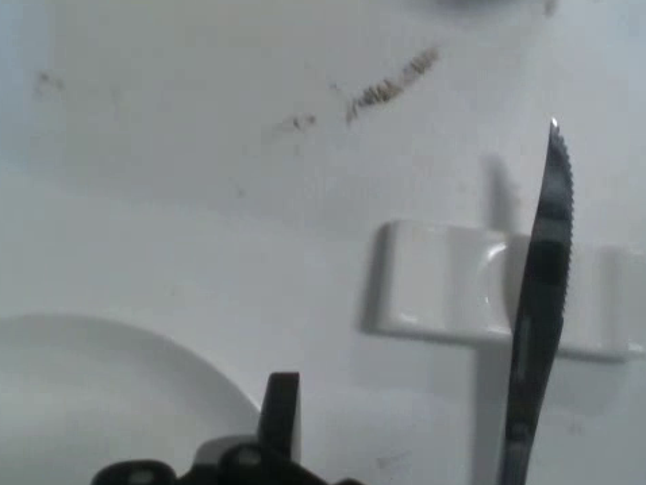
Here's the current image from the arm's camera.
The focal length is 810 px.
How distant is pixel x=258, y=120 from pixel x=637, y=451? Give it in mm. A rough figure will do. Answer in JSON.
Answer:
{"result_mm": 199}
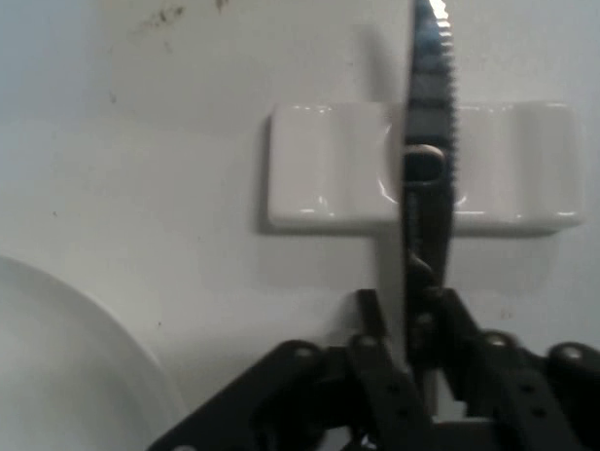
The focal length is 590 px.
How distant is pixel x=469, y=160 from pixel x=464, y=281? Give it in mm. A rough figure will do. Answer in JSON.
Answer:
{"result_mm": 44}
